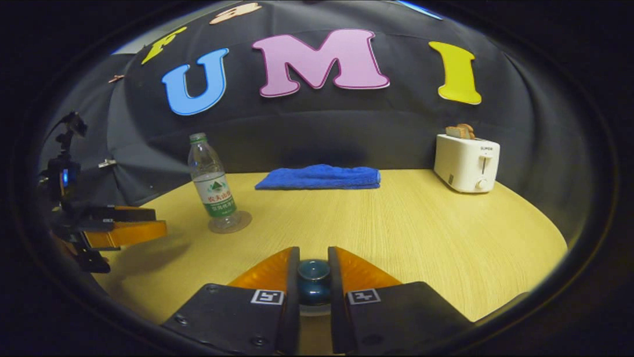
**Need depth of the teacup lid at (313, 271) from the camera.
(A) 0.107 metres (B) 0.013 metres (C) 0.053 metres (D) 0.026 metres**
A

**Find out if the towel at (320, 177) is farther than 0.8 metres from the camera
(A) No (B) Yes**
A

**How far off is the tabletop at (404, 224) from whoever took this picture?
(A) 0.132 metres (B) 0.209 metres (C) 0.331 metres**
C

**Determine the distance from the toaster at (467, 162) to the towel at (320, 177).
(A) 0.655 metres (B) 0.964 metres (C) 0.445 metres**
C

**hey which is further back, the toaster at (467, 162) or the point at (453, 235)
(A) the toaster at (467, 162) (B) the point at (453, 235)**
A

